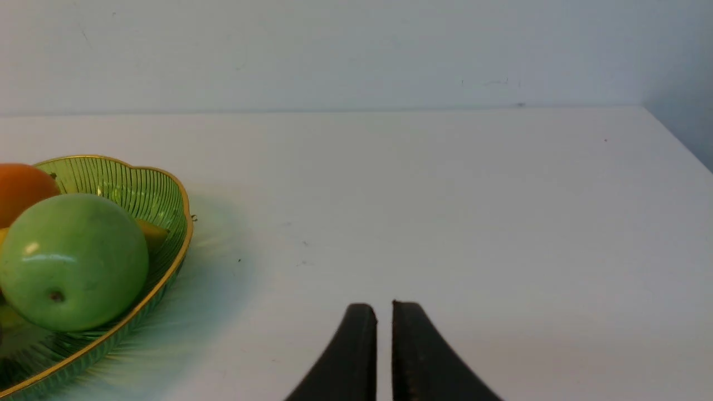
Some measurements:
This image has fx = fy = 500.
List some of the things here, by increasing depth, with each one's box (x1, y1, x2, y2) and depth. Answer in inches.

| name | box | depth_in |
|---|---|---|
| green fruit | [0, 194, 149, 331] | 10.8 |
| green bowl | [0, 155, 194, 400] | 11.7 |
| yellow fruit | [136, 219, 168, 252] | 14.6 |
| orange fruit | [0, 163, 60, 228] | 14.9 |

